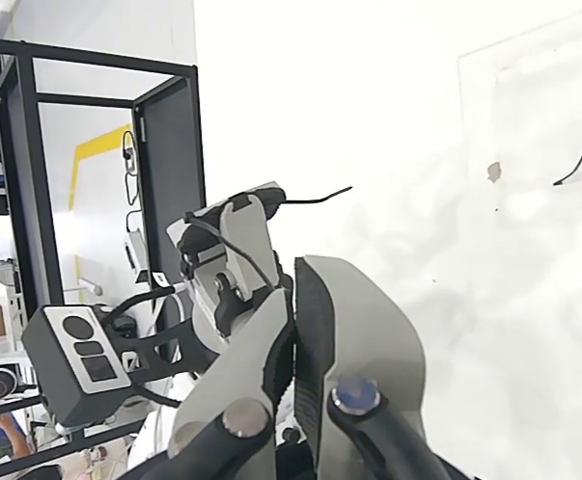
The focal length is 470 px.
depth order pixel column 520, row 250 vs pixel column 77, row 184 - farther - Pixel column 77, row 184
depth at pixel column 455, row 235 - 0.36 m
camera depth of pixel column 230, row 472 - 0.07 m
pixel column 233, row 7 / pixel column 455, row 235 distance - 0.41 m
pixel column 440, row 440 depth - 0.38 m
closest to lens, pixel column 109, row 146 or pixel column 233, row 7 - Pixel column 233, row 7
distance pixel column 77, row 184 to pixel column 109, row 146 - 0.72 m
